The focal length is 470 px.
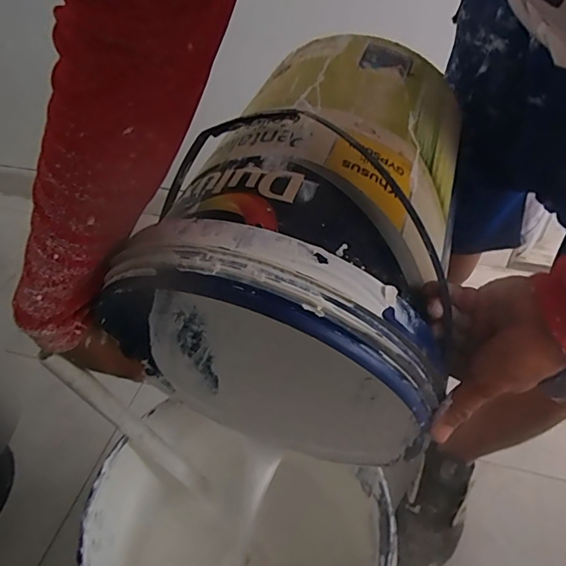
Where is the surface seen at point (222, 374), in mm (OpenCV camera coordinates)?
(-73, 109, 562)

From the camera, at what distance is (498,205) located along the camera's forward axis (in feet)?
2.228

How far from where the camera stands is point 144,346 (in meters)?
0.501

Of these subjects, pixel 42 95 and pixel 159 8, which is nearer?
pixel 159 8

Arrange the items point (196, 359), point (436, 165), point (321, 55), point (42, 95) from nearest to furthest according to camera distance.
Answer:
1. point (436, 165)
2. point (321, 55)
3. point (196, 359)
4. point (42, 95)

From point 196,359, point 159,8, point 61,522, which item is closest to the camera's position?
point 159,8

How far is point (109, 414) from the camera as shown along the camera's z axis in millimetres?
487

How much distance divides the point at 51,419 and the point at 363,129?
0.858m

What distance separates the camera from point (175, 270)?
0.317m

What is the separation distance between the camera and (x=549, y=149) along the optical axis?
1.582ft

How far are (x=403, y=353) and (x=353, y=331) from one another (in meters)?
0.041

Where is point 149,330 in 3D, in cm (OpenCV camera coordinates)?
(-14.5, 5.1, 50.7)

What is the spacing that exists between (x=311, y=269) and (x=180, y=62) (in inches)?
5.71

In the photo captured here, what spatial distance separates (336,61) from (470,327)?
0.970ft

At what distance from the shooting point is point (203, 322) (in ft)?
1.863

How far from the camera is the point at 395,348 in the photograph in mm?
314

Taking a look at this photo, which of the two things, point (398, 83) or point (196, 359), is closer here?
point (398, 83)

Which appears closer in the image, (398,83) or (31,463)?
(398,83)

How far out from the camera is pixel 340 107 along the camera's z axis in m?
0.421

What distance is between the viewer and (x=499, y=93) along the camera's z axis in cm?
52.6

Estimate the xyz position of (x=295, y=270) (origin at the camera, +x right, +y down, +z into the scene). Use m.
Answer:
(0.008, -0.008, 0.301)

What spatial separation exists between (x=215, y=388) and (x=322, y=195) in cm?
29.5

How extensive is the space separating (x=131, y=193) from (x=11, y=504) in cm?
76.6
